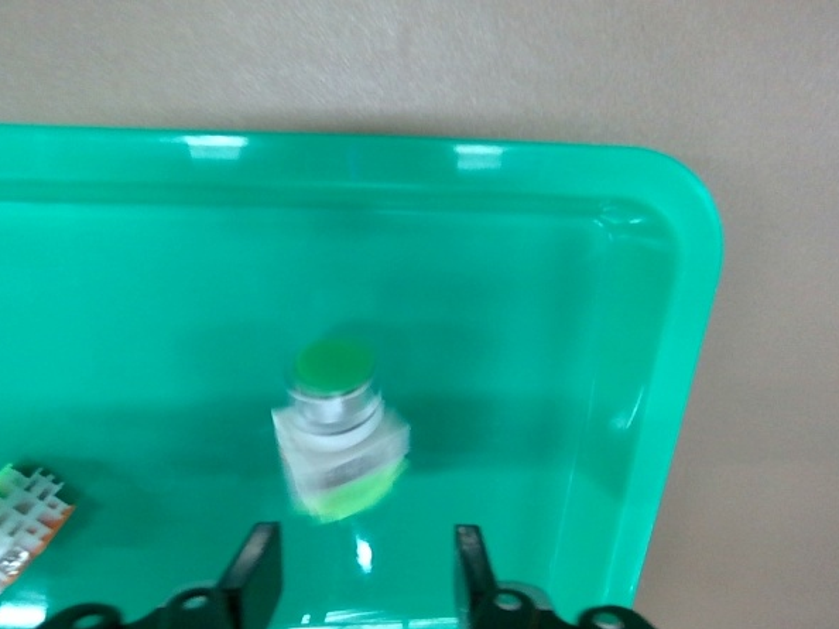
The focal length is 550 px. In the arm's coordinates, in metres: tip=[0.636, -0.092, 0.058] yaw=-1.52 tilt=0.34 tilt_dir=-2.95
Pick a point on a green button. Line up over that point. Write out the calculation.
Green button: at (334, 440)
Going straight down, the gripper lands at: (367, 492)
Gap right in the image: about -0.011 m
Gap up in the image: about 0.019 m
Image right, in the arm's axes = (cos(yaw), sin(yaw)) = (cos(-1.52), sin(-1.52)) = (0.051, -0.999)
Image up, in the arm's axes = (-sin(yaw), cos(yaw)) = (0.999, 0.051)
Move = gap right * image right + gap up * image up = -0.011 * (0.051, -0.999) + 0.019 * (0.999, 0.051) = (0.018, 0.012) m
New position = tip + move = (0.636, -0.092) + (0.018, 0.012) = (0.654, -0.080) m
Distance to move = sqrt(0.018^2 + 0.012^2) = 0.022 m
Lined up before the move (within 0.02 m)? 0.022 >= 0.02, so no
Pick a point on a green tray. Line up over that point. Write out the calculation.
Green tray: at (115, 253)
Going straight down, the gripper lands at: (367, 492)
Gap right in the image: about -0.084 m
Gap up in the image: about 0.076 m
Image right, in the arm's axes = (cos(yaw), sin(yaw)) = (cos(-1.52), sin(-1.52)) = (0.051, -0.999)
Image up, in the arm's axes = (-sin(yaw), cos(yaw)) = (0.999, 0.051)
Move = gap right * image right + gap up * image up = -0.084 * (0.051, -0.999) + 0.076 * (0.999, 0.051) = (0.072, 0.088) m
New position = tip + move = (0.636, -0.092) + (0.072, 0.088) = (0.708, -0.004) m
Distance to move = sqrt(0.072^2 + 0.088^2) = 0.114 m
Lined up before the move (within 0.02 m)? 0.114 >= 0.02, so no
